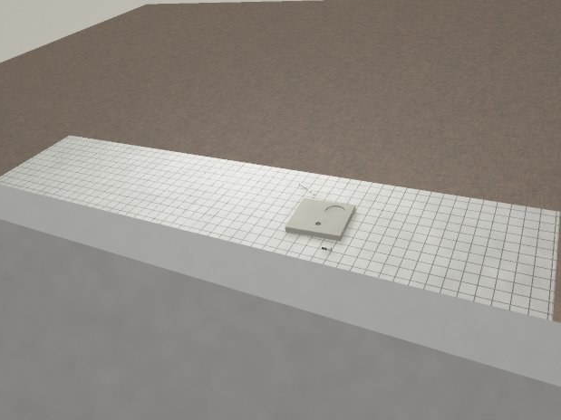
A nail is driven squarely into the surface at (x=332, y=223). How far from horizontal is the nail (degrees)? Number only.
90
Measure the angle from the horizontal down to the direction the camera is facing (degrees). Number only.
35
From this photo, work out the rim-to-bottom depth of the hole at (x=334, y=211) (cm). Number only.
0.3
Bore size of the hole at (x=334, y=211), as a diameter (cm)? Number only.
4.0
